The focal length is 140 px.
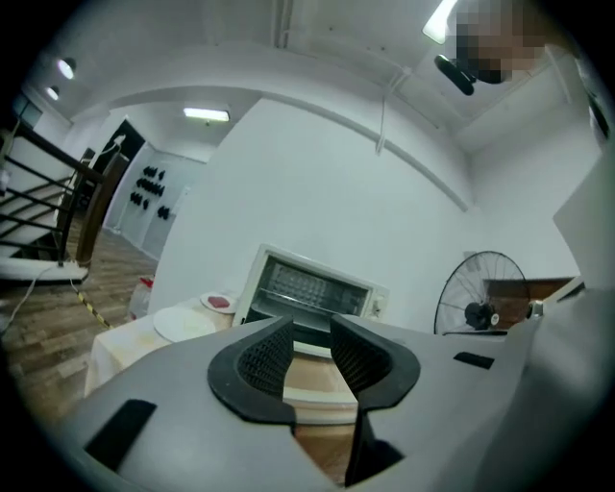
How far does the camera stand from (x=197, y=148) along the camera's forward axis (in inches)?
89.70

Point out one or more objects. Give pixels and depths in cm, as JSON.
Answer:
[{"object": "door", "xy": [310, 376], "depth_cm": 27.1}]

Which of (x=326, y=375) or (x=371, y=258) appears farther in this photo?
(x=371, y=258)

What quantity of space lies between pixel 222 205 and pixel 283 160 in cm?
43.4

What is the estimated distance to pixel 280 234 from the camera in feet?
2.40

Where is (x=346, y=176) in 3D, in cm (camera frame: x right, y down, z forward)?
(22.5, -43.2, 85.2)

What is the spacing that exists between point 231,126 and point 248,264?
9.388ft

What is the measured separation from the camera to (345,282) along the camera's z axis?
400mm

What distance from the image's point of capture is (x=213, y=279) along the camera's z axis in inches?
25.08

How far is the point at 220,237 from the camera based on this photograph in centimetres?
67.0

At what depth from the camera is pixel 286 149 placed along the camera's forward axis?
2.624 ft

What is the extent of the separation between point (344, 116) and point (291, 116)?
0.40 m

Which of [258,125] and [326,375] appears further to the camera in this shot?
[258,125]

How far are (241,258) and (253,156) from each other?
1.983 feet

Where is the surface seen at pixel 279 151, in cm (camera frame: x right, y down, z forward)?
(-19.2, -57.2, 78.9)

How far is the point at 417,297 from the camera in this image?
856 millimetres

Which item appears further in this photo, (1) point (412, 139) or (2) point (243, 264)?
(1) point (412, 139)

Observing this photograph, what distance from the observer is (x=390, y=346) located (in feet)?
0.17
